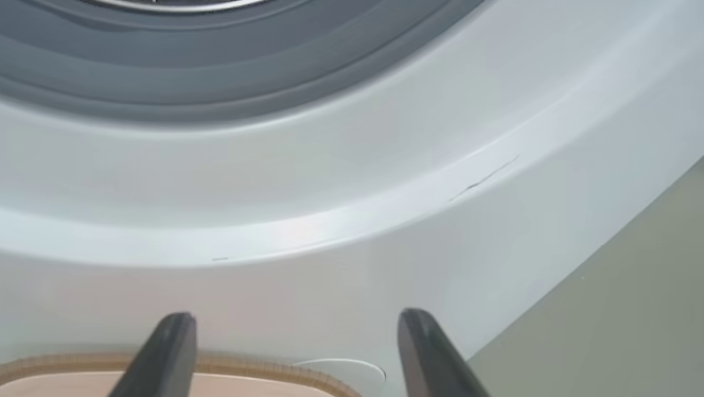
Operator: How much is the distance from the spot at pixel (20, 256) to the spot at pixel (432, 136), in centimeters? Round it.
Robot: 23 centimeters.
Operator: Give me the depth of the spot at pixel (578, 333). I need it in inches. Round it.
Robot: 30 inches.
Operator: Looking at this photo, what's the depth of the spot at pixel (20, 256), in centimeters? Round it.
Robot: 26 centimeters.
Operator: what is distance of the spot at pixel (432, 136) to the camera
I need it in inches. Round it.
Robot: 11 inches.
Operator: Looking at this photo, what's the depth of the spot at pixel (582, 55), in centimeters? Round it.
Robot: 26 centimeters.
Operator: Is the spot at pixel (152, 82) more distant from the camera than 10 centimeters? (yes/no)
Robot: Yes.
